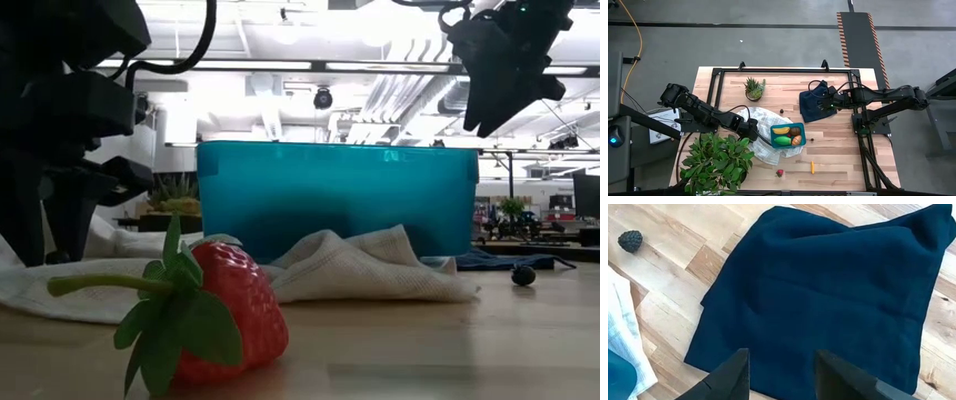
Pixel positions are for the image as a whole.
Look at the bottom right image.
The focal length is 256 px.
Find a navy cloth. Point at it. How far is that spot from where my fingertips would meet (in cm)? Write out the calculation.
Where the fingertips would meet: at (785, 358), depth ≈ 10.9 cm
Navy cloth: at (819, 298), depth ≈ 26.3 cm
Ahead = object depth − fingertip depth = 26.3 − 10.9 = 15.4 cm
Right of the fingertips ≈ 5.0 cm
Down from the fingertips ≈ -3.6 cm
Straight-line distance = √(ahead² + right² + down²) = √(15.4² + 5.0² + (-3.6)²) = 16.6 cm
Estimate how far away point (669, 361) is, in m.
0.280
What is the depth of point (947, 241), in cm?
25.5
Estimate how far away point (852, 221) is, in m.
0.289
